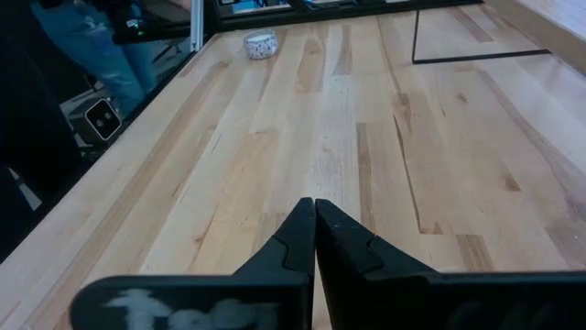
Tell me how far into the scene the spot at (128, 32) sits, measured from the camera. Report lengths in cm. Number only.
75.7
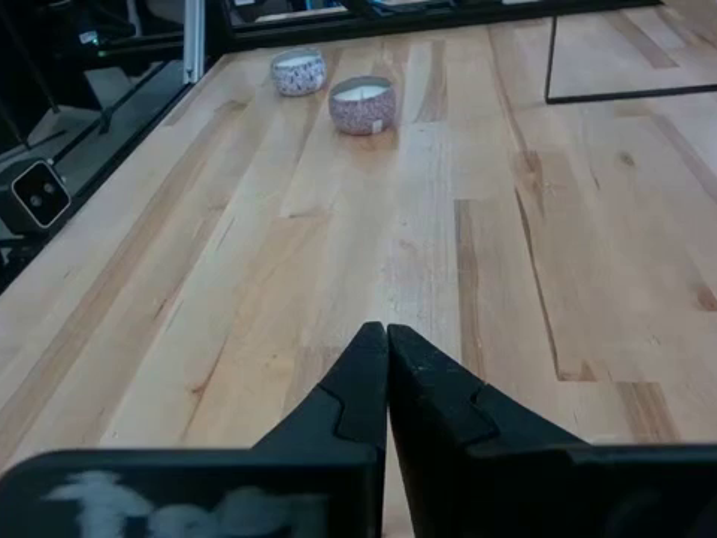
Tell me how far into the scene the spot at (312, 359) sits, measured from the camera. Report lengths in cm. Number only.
26.1
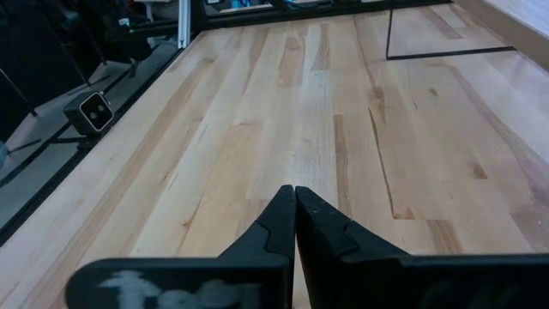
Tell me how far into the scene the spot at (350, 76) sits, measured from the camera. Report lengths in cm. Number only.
42.1
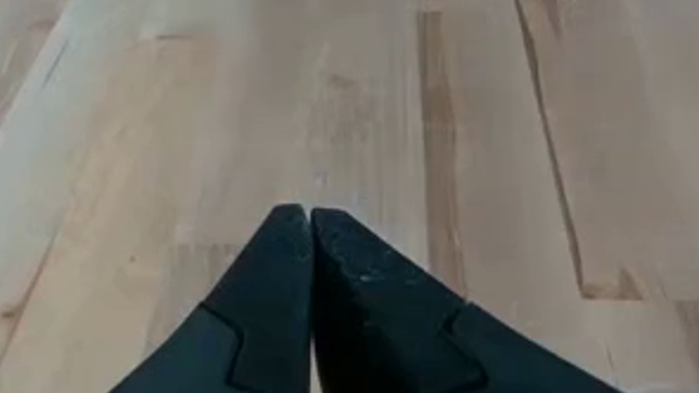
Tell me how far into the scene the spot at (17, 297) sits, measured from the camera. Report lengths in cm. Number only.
25.4
